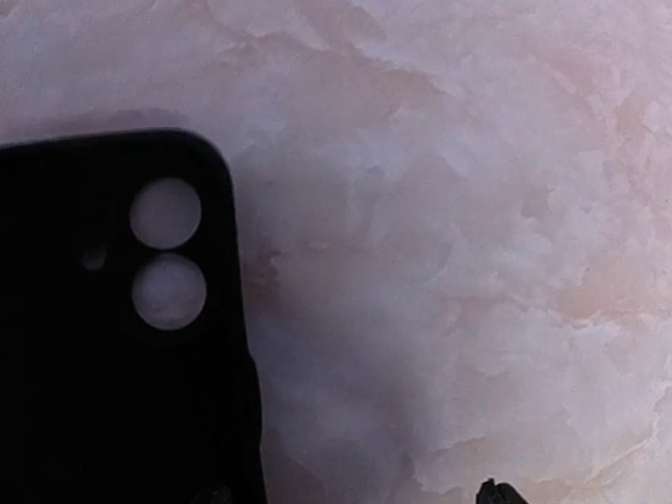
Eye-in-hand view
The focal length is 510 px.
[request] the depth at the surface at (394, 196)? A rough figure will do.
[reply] 0.12 m
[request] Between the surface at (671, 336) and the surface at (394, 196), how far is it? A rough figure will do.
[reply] 0.10 m
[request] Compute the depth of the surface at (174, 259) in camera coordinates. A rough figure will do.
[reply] 0.11 m
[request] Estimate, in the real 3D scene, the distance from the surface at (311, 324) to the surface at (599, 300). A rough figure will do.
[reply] 0.08 m
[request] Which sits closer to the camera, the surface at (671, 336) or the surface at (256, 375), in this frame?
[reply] The surface at (256, 375)
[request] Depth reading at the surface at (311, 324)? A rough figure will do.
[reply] 0.11 m
